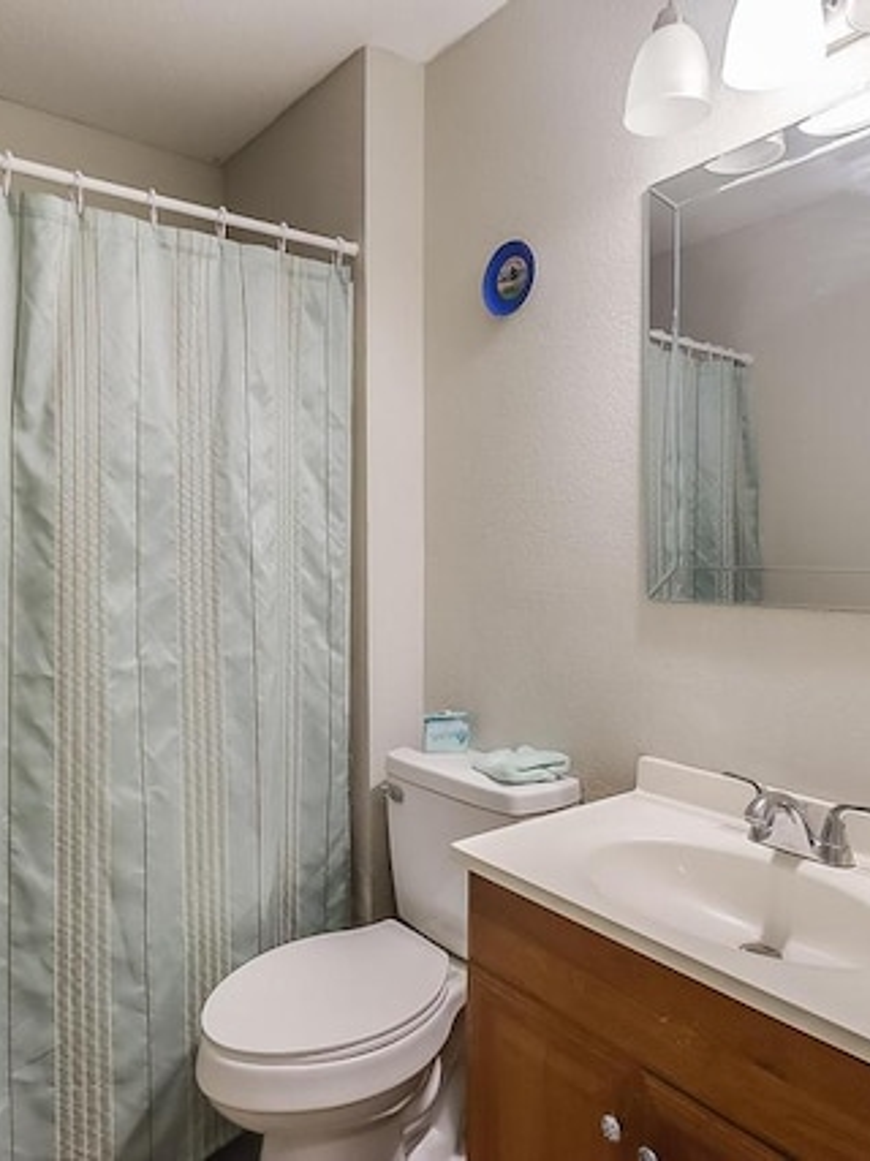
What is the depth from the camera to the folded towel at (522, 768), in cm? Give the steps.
Edges: (476, 770), (570, 759)
Physical size across the view: about 18.1 cm
Apparent size = sqrt((570 - 476)^2 + (770 - 759)^2) = 95 px
Focal length: about 770 px
Depth = focal length * physical size / apparent size = 770 * 18.1 / 95 = 146.7 cm
